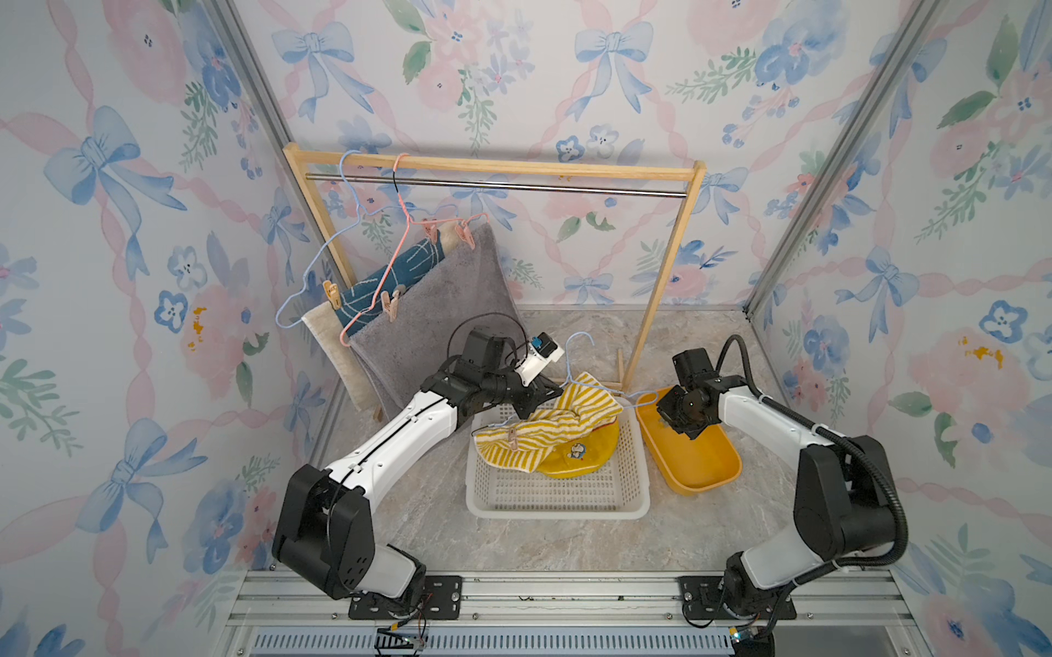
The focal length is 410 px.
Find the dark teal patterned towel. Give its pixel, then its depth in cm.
(359, 300), 73.1 cm
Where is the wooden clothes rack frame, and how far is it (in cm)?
(296, 156), 60.3 cm
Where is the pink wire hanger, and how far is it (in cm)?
(373, 306), 65.5 cm
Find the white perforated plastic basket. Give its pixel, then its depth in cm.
(619, 488), 87.5 cm
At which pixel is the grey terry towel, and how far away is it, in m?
(468, 289), 0.850 m
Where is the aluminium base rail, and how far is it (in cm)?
(554, 614), 74.8 cm
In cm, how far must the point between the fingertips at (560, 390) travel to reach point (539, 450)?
15.6
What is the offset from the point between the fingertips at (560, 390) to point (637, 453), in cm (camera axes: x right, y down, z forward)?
16.2, 13.3, 4.9
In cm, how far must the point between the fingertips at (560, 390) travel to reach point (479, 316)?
23.4
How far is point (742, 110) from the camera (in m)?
0.85
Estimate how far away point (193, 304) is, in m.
0.63
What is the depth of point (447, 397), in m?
0.58
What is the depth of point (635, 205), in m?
1.02
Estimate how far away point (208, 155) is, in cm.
68.0
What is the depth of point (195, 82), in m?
0.66
